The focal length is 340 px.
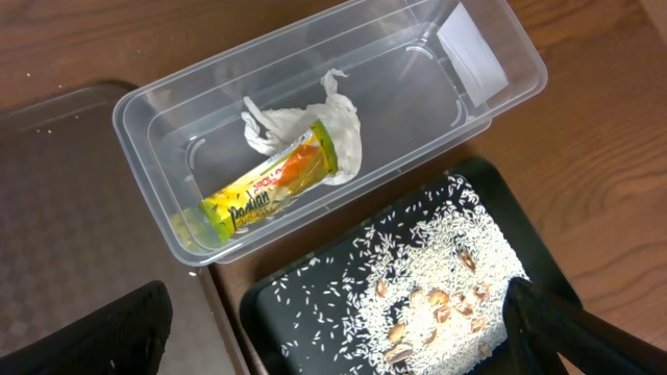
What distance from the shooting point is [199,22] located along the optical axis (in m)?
0.363

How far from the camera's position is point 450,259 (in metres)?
0.340

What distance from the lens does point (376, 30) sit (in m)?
0.329

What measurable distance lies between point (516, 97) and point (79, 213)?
40.4 centimetres

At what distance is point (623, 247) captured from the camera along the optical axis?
0.366 m

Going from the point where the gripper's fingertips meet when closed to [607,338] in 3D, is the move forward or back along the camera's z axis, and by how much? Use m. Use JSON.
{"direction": "back", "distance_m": 0.033}

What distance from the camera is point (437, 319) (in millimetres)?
329

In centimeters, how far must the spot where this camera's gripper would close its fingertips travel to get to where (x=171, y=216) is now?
17.7

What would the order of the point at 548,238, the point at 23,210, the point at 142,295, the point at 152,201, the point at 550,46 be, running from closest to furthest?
the point at 142,295, the point at 152,201, the point at 23,210, the point at 548,238, the point at 550,46

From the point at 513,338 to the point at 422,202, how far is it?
262mm

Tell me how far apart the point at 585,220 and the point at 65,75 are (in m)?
0.568

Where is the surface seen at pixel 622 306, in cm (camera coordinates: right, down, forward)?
(30.9, 12.8, 35.4)

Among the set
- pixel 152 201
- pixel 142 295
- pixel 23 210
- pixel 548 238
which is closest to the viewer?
pixel 142 295

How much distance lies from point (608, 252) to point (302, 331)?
1.104 ft

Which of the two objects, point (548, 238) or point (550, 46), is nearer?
point (548, 238)

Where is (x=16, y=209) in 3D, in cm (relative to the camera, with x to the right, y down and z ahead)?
(-29.1, 2.2, 31.0)

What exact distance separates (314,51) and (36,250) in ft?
1.023

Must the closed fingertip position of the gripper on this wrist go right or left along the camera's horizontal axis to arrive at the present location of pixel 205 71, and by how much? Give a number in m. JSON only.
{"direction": "left", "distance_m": 0.093}

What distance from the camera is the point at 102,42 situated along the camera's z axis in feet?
1.144

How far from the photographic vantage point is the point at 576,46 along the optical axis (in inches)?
15.98

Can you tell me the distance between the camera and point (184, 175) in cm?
31.8

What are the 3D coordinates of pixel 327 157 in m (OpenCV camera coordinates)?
(-0.002, -0.025, 0.296)

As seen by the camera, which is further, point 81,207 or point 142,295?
point 81,207

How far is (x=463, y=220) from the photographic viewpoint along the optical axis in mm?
348

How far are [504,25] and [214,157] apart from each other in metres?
0.290

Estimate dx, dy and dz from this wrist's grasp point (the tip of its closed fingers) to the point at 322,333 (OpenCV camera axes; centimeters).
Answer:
(-0.7, 10.4, 22.3)

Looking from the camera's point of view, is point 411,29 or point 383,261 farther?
point 411,29
